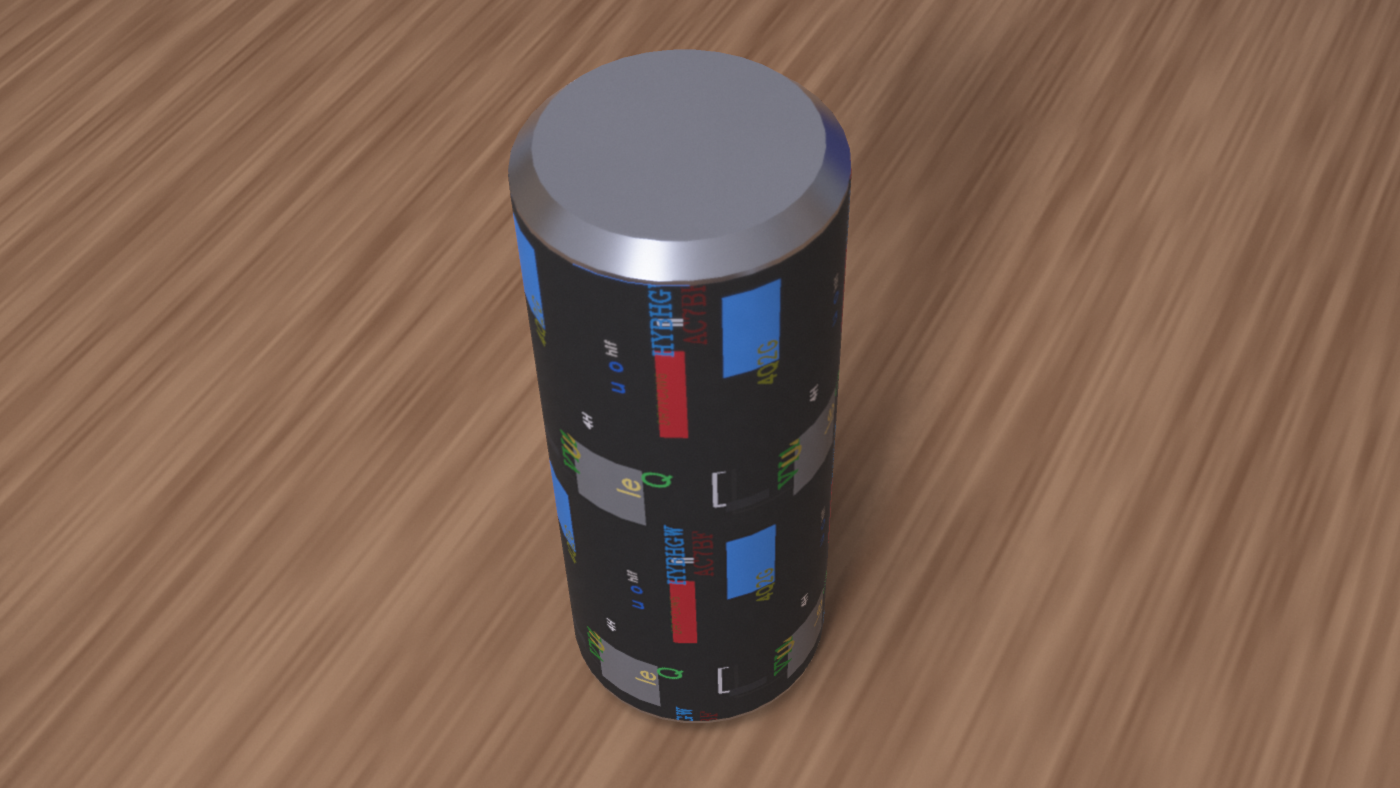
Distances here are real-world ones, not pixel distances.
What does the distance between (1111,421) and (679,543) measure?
144 millimetres

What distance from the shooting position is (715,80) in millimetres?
258

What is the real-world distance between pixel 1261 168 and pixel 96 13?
347 mm

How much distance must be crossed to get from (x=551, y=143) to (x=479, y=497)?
0.466 feet

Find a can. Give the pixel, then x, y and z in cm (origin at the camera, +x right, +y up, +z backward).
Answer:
(688, 368), at (-0.2, 0.4, -24.9)

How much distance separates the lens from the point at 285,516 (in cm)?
37.1

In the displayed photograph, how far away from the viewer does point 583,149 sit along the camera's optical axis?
0.814 ft

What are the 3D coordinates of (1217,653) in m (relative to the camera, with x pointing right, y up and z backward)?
(0.109, -0.054, -0.342)

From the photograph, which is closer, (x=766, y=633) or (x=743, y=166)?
(x=743, y=166)

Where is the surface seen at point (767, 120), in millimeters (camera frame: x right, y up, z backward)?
(10, 42, -252)

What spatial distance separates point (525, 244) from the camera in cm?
24.9

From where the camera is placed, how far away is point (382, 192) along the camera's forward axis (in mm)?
443

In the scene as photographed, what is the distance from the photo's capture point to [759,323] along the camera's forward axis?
24.5cm

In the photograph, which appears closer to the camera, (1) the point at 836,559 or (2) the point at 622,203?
(2) the point at 622,203

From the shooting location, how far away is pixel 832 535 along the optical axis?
36.4 cm

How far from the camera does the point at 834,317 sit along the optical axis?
26.3 cm

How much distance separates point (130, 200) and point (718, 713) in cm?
22.9

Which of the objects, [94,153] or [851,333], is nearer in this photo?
[851,333]
